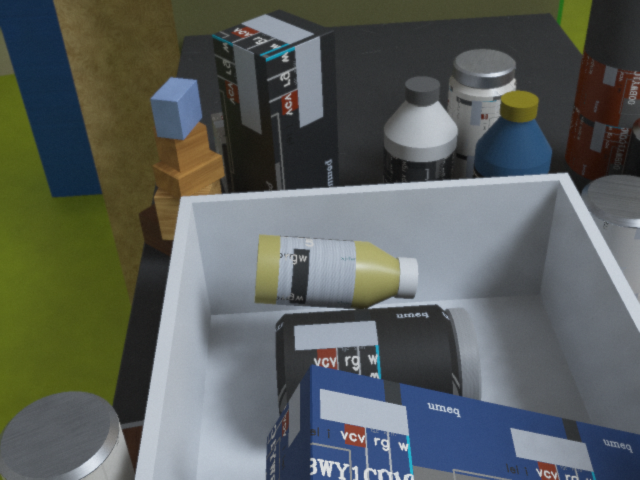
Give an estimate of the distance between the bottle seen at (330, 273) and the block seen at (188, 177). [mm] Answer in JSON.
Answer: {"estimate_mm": 186}
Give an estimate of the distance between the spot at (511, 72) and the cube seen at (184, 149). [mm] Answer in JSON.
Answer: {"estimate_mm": 294}
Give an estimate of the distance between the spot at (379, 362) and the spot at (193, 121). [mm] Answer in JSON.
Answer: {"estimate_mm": 270}
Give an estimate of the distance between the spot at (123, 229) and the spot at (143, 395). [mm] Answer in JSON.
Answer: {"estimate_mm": 1086}
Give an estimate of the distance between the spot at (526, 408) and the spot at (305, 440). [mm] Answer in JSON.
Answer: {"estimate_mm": 264}
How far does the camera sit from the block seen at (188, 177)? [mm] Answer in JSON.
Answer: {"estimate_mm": 664}
